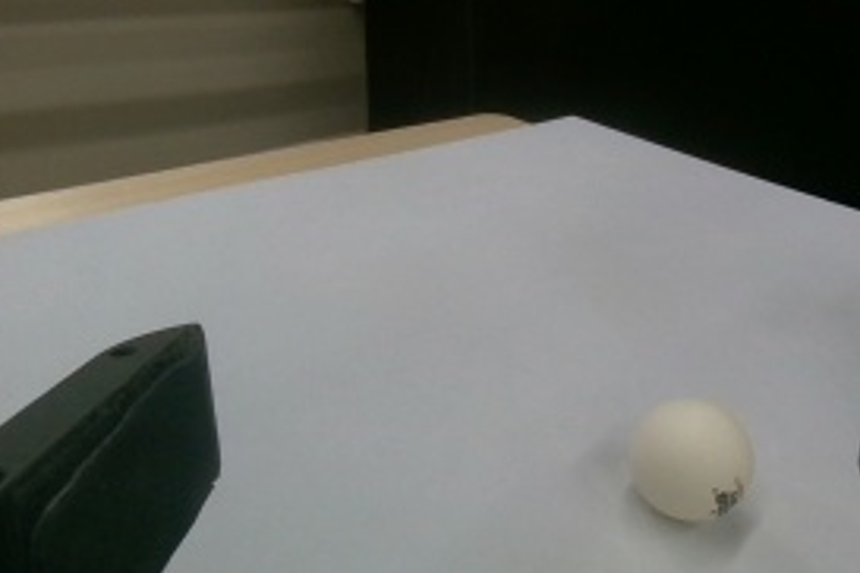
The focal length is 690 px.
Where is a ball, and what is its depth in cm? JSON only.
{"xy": [691, 458], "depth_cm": 21.0}
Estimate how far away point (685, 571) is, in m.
0.21
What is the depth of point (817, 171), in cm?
86.1
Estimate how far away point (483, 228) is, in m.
0.42
